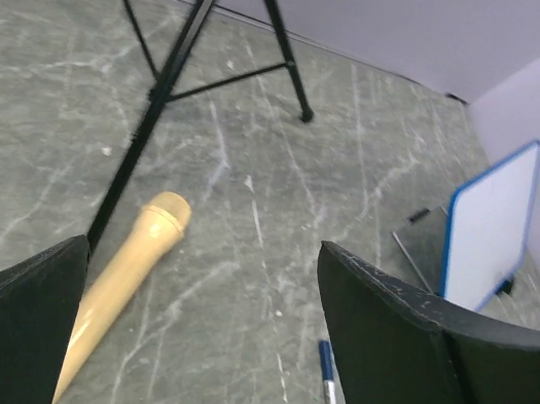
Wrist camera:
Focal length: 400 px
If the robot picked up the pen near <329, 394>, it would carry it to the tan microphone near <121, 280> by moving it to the left in the frame.
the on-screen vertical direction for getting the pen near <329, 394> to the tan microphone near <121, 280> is up
